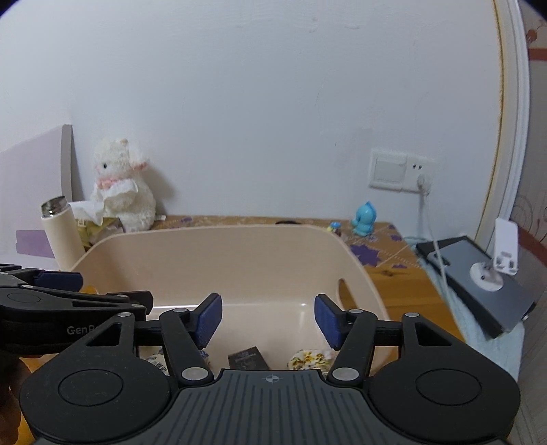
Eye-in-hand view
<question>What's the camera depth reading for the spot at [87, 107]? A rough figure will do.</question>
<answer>47 cm</answer>
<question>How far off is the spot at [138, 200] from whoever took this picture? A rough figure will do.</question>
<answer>51 cm</answer>
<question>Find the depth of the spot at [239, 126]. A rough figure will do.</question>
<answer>51 cm</answer>
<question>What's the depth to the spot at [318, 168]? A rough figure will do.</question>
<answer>55 cm</answer>
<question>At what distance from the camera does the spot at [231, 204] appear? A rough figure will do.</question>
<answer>60 cm</answer>
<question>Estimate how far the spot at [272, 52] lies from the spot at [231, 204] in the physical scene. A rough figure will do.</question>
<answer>36 cm</answer>
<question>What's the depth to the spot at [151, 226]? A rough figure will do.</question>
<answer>56 cm</answer>
